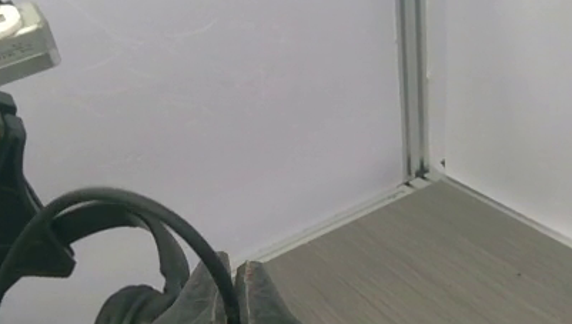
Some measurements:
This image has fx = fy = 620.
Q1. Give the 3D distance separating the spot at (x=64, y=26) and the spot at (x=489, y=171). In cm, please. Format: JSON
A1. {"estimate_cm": 58.4}

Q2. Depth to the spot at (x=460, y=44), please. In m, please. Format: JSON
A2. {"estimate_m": 0.842}

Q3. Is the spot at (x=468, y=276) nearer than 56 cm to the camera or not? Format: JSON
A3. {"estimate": false}

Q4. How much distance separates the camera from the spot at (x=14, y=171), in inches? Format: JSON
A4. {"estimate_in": 12.9}

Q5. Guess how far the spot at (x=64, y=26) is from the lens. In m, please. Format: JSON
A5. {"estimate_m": 0.660}

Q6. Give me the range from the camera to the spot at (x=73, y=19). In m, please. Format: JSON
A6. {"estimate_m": 0.663}

